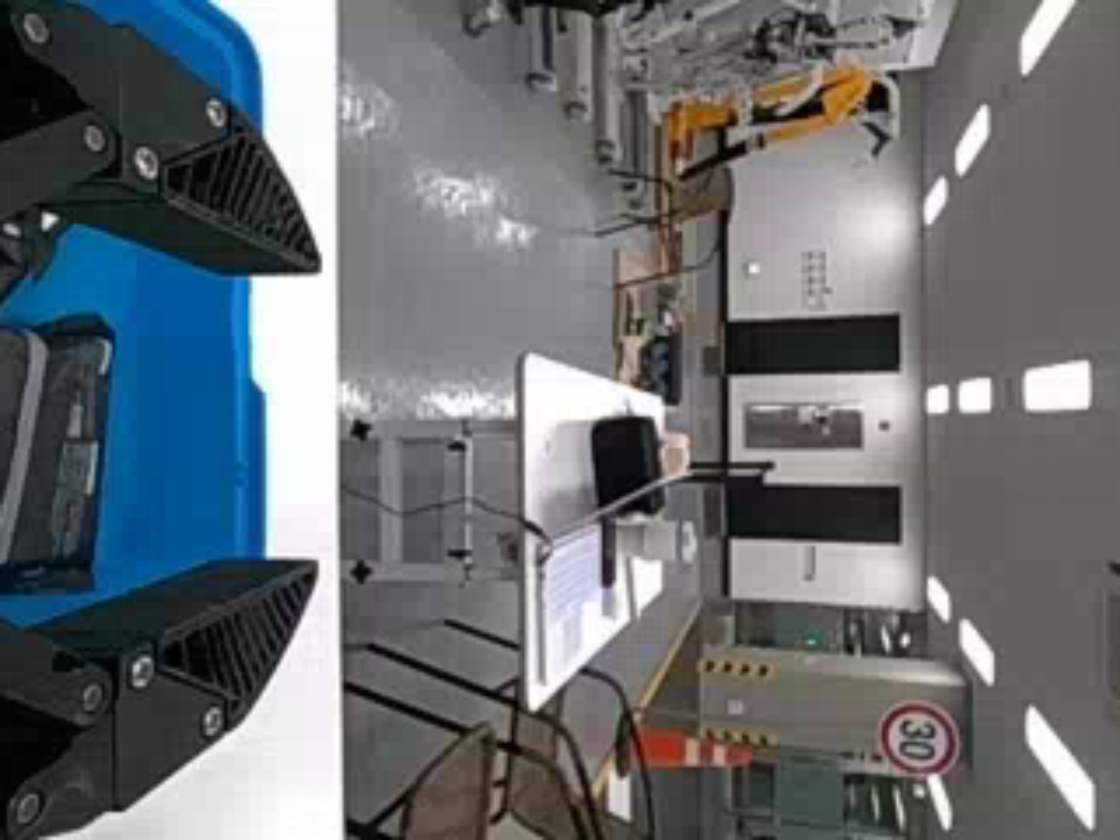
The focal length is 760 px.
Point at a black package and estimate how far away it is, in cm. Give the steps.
Pixel: (26, 390)
Endpoints: (9, 593), (32, 331)
Span in pixels = √((32 - 9)² + (593 - 331)²) = 263 px
Physical span ≈ 10.9 cm
Distance from the camera = focal length × physical span / span in pixels = 760 × 10.9 / 263 = 31.5 cm
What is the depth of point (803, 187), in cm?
891.5
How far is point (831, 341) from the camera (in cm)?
896.5
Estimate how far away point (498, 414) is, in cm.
304.5
